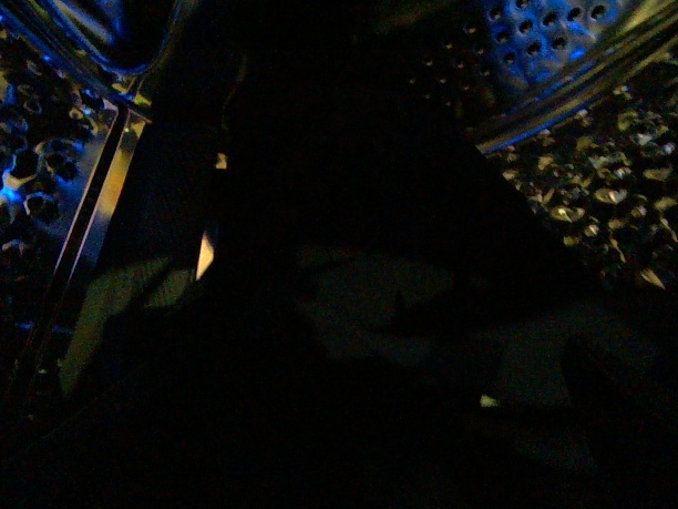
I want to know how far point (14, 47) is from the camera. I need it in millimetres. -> 271 millimetres.
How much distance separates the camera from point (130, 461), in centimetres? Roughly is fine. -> 7 centimetres.
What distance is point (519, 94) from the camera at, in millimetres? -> 375 millimetres.
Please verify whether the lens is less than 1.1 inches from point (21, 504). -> No.
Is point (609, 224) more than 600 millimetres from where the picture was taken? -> No.
